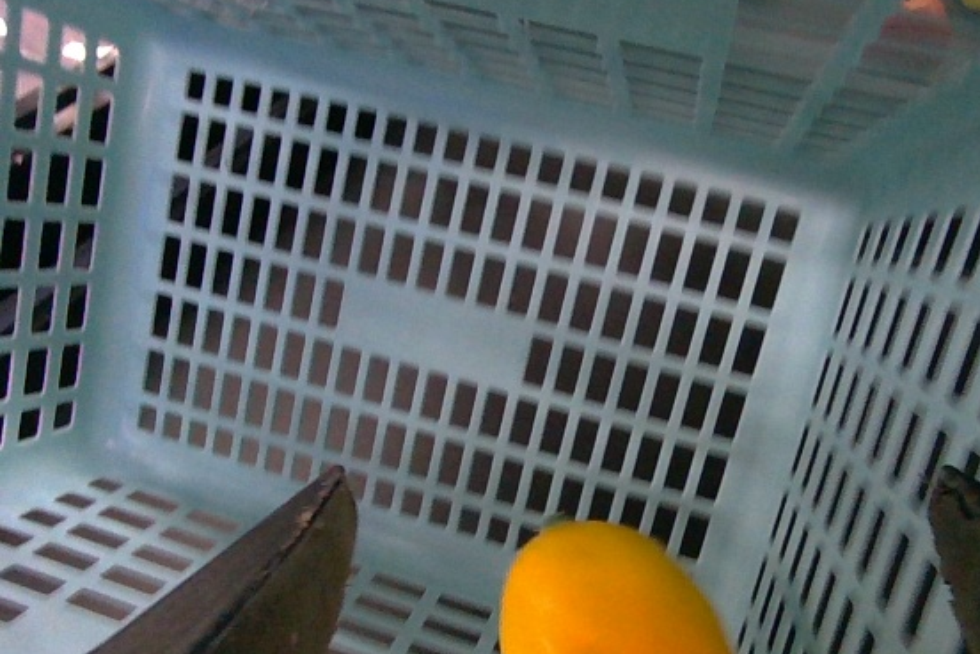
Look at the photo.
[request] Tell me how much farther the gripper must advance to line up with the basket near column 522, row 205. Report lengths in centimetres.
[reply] 21.2 cm.
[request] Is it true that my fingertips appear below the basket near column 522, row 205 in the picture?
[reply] Yes.
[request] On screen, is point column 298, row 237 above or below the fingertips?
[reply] Above.
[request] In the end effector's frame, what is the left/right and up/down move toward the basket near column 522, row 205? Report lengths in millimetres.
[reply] Left: 28 mm; down: 38 mm.
